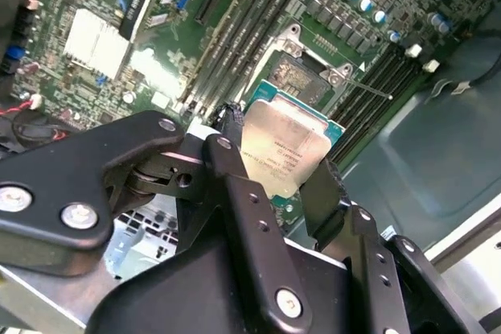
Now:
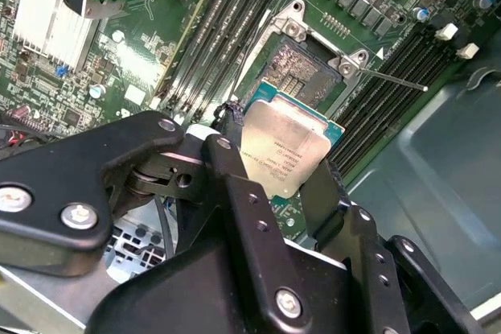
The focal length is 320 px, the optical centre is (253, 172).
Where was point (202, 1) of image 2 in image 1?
[219, 26]
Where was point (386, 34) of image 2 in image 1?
[366, 51]
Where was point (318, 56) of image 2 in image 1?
[311, 69]
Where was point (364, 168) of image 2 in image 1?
[351, 161]
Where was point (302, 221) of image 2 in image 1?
[299, 207]
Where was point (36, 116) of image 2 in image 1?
[76, 117]
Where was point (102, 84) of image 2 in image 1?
[133, 91]
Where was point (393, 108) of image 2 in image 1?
[374, 111]
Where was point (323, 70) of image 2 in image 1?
[316, 80]
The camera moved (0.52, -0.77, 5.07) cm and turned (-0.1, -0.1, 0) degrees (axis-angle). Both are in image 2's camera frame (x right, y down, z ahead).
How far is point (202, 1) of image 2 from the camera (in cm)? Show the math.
Match in image 1: (219, 26)
Lens distortion: small
Without the rotation = (219, 26) rotated by (0.1, 0.1, 0) degrees = (220, 25)
Shift in y = 25 − 1 = 24 px
Pixels from centre = 25 − 172 = -147 px
Depth = (focal length × move down − pixels from centre × move ahead) ÷ shift = (320 × (-0.77) − (-147) × 5.07) ÷ 24 = (-246.4 − (-745.29)) ÷ 24 = 498.89 ÷ 24 = 20.8 cm
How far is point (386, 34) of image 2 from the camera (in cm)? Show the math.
Match in image 1: (366, 51)
Lens distortion: small
Without the rotation = (366, 51) rotated by (0.1, 0.1, 0) degrees = (367, 50)
Shift in x = 367 − 386 = -19 px
Pixels from centre = 367 − 253 = 114 px
Depth = (focal length × move right − pixels from centre × move ahead) ÷ shift = (320 × 0.52 − 114 × 5.07) ÷ (-19) = (166.4 − 577.98) ÷ (-19) = -411.58 ÷ (-19) = 21.7 cm
